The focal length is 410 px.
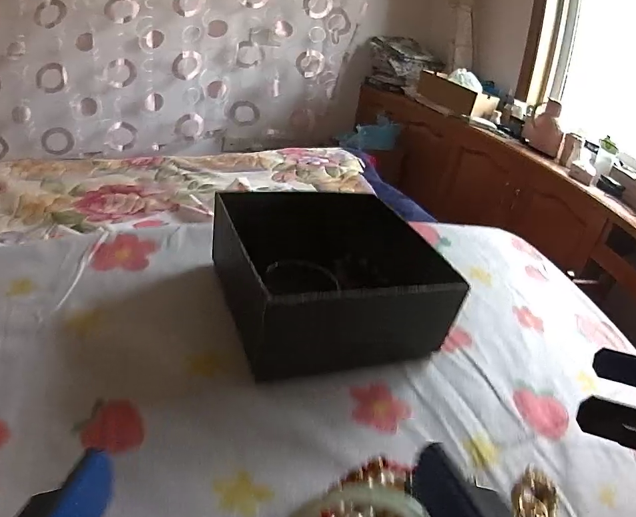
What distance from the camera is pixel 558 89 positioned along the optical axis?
5.524 feet

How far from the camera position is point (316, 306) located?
193 mm

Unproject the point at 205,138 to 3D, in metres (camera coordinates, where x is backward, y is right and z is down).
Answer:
(-1.990, -0.548, -0.630)

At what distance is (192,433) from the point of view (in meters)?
0.18

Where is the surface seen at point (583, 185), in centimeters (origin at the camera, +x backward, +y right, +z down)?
(-122.6, 94.1, -30.2)

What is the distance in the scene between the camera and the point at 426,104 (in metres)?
1.80

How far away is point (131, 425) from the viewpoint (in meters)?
0.17

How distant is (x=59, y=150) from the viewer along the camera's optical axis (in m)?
1.64

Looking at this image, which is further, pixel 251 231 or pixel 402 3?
pixel 402 3

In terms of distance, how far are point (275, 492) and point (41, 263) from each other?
248 millimetres

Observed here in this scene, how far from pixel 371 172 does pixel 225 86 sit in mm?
972

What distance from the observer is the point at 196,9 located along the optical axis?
1.61 meters

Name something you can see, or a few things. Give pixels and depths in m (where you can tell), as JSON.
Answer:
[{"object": "bangle", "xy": [303, 277]}, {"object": "floral quilt", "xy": [133, 191], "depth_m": 1.031}, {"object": "black open box", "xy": [333, 311], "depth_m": 0.200}, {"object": "wooden cabinet", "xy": [533, 197], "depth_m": 1.361}]

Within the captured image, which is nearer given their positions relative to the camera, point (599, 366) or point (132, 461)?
point (132, 461)

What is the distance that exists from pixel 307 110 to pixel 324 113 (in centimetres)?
10.0

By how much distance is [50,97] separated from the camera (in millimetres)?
1497

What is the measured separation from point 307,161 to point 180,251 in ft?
3.58

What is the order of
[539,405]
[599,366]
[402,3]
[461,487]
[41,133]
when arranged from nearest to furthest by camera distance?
[461,487] → [599,366] → [539,405] → [41,133] → [402,3]
